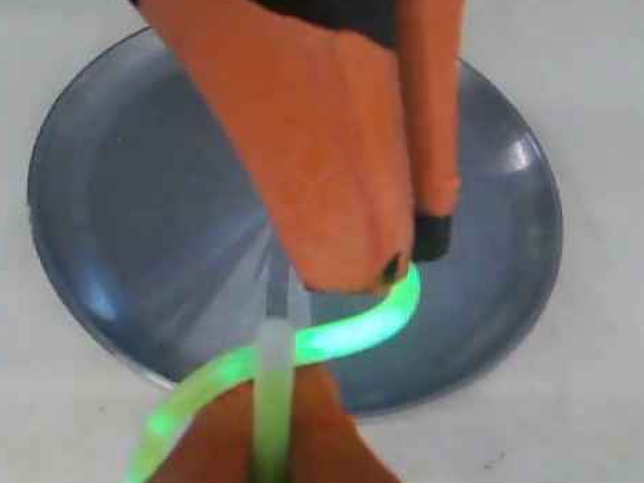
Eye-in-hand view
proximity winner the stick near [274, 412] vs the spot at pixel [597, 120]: The stick near [274, 412].
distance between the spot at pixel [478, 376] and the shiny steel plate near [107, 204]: 19.3 centimetres.
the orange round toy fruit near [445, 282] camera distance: Not found.
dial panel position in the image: Dial panel not visible.
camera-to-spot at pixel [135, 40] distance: 39.0 centimetres.
